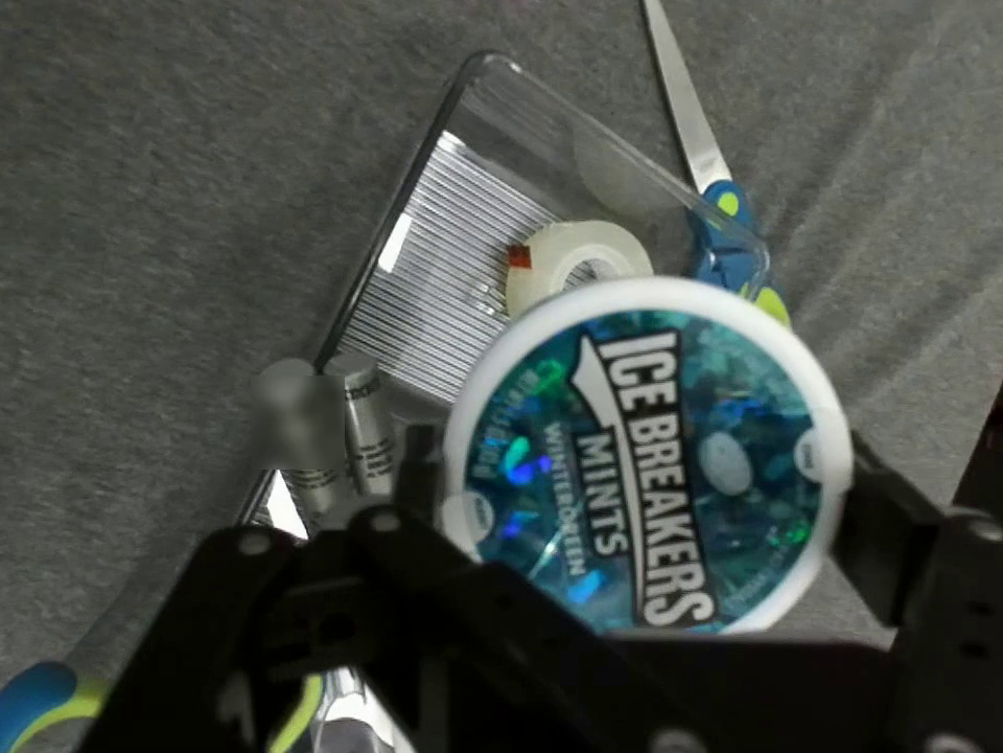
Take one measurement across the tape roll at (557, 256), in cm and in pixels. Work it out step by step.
Actual size ≈ 4.8 cm
Opposite edges: (506, 279), (635, 238)
Size in the image = sqrt((635 - 506)^2 + (279 - 238)^2) = 135 px
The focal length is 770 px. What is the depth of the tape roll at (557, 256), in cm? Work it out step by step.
Depth = focal length * actual size / size in the image = 770 * 4.8 / 135 = 27.4 cm
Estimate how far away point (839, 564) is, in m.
0.151
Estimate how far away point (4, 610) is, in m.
0.242
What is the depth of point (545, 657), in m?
0.084
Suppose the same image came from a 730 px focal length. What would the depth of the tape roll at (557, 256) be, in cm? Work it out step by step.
Depth = focal length * actual size / size in the image = 730 * 4.8 / 135 = 26.0 cm
